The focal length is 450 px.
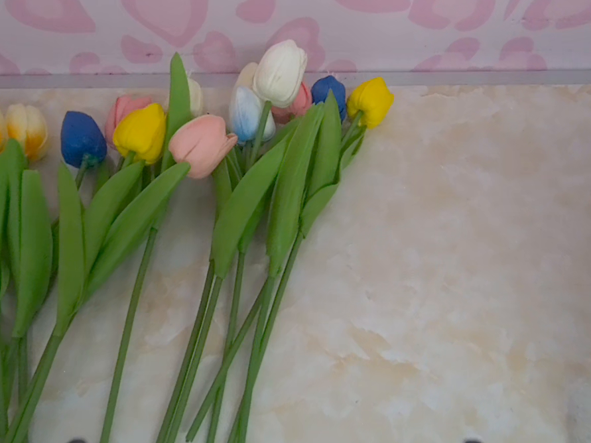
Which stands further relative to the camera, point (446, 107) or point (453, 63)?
point (453, 63)

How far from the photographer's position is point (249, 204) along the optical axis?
0.297m

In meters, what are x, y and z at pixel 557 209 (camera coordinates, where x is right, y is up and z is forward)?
(0.209, 0.009, 0.370)

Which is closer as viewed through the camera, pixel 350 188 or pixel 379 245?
pixel 379 245

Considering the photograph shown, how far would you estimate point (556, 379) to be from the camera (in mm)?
307

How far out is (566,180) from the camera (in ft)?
1.263

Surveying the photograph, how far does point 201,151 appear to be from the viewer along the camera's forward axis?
0.300 metres

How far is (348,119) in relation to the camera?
0.391 m

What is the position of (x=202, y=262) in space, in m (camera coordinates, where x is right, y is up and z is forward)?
(-0.070, -0.028, 0.325)

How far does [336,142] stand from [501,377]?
0.190 m

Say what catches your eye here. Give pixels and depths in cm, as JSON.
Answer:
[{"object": "flowers", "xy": [145, 228], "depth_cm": 30.0}]

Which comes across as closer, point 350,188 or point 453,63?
point 350,188

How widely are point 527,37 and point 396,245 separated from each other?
25.0 cm

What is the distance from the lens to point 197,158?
0.985ft

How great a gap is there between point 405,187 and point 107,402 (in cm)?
26.4

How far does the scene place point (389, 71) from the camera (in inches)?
17.77

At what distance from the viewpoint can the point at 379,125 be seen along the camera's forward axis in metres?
0.398

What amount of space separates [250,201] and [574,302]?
0.796 ft
